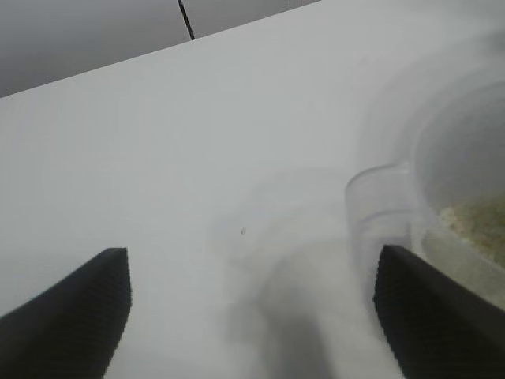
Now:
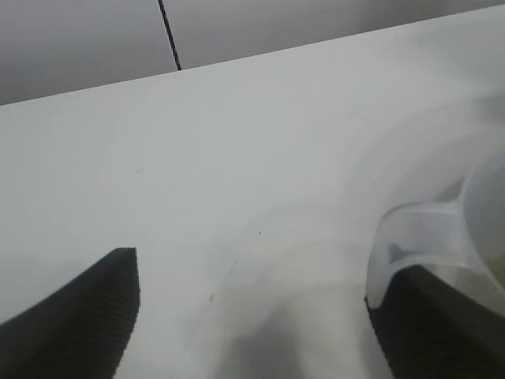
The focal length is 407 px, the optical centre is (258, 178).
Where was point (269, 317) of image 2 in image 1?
[293, 246]
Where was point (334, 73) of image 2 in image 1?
[342, 26]
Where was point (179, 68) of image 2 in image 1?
[192, 37]
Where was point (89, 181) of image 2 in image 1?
[120, 146]
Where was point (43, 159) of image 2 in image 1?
[76, 131]
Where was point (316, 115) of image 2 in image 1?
[326, 68]
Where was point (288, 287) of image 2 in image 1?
[309, 220]
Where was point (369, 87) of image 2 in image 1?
[377, 36]
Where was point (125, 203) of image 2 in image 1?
[154, 162]
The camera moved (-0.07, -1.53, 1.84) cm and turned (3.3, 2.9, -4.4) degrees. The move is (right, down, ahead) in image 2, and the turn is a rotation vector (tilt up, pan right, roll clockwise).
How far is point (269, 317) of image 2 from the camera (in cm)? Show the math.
Same point in image 1: (293, 246)
Lens distortion: small
With the camera's turn undone = (293, 246) rotated by (-3.3, -2.9, 4.4) degrees = (266, 272)
Shift in y = 272 − 317 = -45 px
Pixels from centre = 272 − 178 = 94 px
Depth = (focal length × move down − pixels from centre × move ahead) / shift = (407 × (-1.53) − 94 × 1.84) / (-45) = (-622.71 − 172.96) / (-45) = -795.67 / (-45) = 17.7 cm
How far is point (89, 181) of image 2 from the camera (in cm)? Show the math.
Same point in image 1: (120, 146)
Lens distortion: small
With the camera's turn undone = (120, 146) rotated by (-3.3, -2.9, 4.4) degrees = (99, 158)
Shift in y = 158 − 181 = -23 px
Pixels from centre = 158 − 178 = -20 px
Depth = (focal length × move down − pixels from centre × move ahead) / shift = (407 × (-1.53) − (-20) × 1.84) / (-23) = (-622.71 − (-36.8)) / (-23) = -585.91 / (-23) = 25.5 cm
